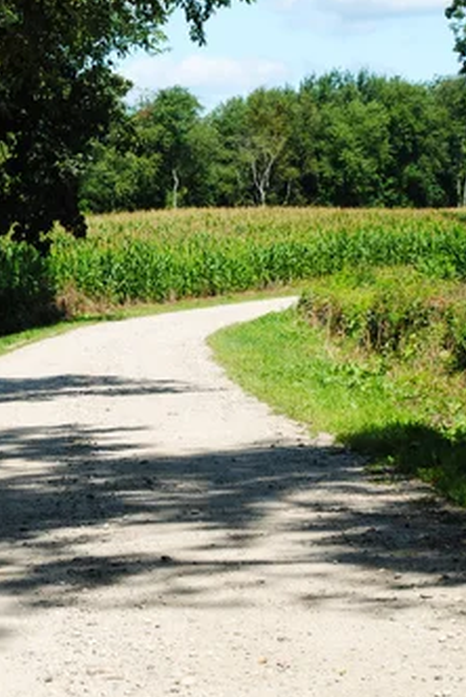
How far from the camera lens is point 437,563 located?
736 cm

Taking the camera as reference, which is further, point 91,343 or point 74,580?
point 91,343

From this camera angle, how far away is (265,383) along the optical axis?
1799 centimetres

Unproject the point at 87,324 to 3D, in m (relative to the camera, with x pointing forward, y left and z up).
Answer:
(37.92, 4.06, 0.67)

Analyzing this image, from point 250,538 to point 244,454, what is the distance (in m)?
3.61

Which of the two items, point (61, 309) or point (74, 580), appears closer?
point (74, 580)

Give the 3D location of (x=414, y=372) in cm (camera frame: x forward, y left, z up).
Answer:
(1879, -247, -32)

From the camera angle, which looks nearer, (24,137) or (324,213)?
(24,137)

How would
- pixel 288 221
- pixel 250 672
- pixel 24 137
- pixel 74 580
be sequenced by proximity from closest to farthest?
pixel 250 672 → pixel 74 580 → pixel 24 137 → pixel 288 221

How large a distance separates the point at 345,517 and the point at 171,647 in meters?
3.03

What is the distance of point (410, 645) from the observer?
229 inches

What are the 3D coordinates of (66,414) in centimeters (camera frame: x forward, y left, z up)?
(1556, 190, -75)

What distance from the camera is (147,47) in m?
31.3

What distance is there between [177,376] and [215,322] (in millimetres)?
14595

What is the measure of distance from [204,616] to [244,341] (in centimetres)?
1976

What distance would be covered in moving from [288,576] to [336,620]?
0.94 meters

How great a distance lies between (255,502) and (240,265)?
44658 mm

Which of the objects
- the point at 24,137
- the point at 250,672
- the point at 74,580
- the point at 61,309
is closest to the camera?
the point at 250,672

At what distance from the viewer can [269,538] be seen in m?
8.19

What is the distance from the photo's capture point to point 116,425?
1437cm

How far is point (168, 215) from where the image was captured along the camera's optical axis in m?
68.5

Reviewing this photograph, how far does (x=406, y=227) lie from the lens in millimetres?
62652

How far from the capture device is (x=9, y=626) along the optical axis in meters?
6.35
